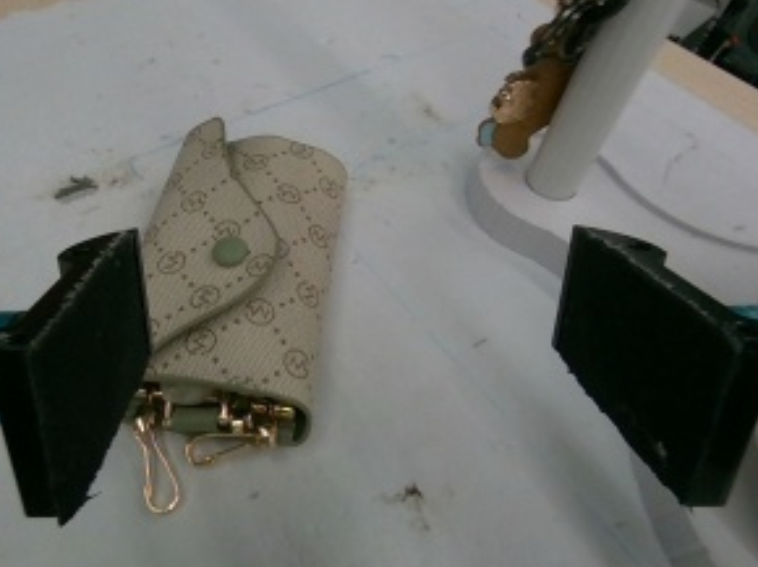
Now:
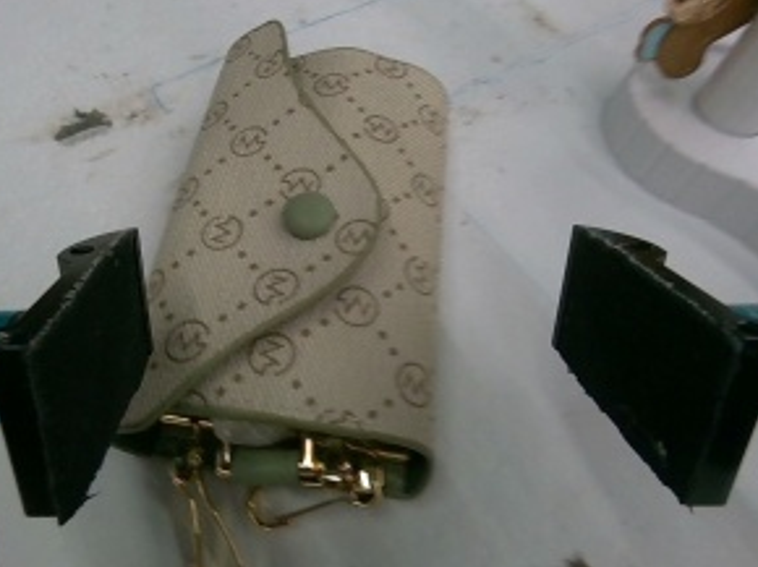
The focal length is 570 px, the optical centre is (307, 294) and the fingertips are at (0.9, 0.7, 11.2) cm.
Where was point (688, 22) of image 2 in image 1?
[506, 122]
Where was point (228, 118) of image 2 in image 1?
[181, 185]
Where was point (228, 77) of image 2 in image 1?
[183, 156]
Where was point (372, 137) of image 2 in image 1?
[282, 199]
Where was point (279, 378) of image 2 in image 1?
[204, 356]
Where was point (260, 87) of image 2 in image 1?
[204, 164]
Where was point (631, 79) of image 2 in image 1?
[481, 158]
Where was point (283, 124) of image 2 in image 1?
[218, 190]
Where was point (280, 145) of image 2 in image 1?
[215, 204]
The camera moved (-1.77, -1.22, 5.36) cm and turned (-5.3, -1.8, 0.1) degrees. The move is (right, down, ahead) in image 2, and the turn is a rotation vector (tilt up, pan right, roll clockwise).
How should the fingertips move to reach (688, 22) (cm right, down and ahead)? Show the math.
Match in image 1: (506, 122)
Lens distortion: small
Corrected for the turn = (506, 122) rotated by (5.3, 1.8, -0.1) degrees = (533, 60)
Disparity in x = 533 - 688 = -155 px
Pixels from centre = 533 - 307 = 226 px
Depth = (focal length × move right - pixels from centre × move ahead) / disparity = (570 × (-1.77) - 226 × 5.36) / (-155) = (-1008.9 - 1211.36) / (-155) = -2220.26 / (-155) = 14.3 cm
Right of the camera ≈ 9.7 cm
Down from the camera ≈ -6.9 cm
From the fingertips = (right, down, depth) - fingertips = (9.7, -6.9, 14.3) - (0.9, 0.7, 11.2) = (8.8, -7.6, 3.1) cm
Between the fingers? no
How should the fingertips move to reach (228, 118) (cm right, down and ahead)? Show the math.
Match in image 1: (181, 185)
Lens distortion: small
Corrected for the turn = (181, 185) rotated by (5.3, 1.8, -0.1) degrees = (197, 130)
Disparity in x = 197 - 228 = -31 px
Pixels from centre = 197 - 307 = -110 px
Depth = (focal length × move right - pixels from centre × move ahead) / disparity = (570 × (-1.77) - (-110) × 5.36) / (-31) = (-1008.9 - (-589.6)) / (-31) = -419.3 / (-31) = 13.5 cm
Right of the camera = (x - centre x) × depth / focal length = (228 - 307) × 13.5 / 570 = -1.9 cm
Down from the camera = (y - centre y) × depth / focal length = (118 - 294) × 13.5 / 570 = -4.2 cm
From the fingertips = (right, down, depth) - fingertips = (-1.9, -4.2, 13.5) - (0.9, 0.7, 11.2) = (-2.8, -4.9, 2.3) cm
Between the fingers? no
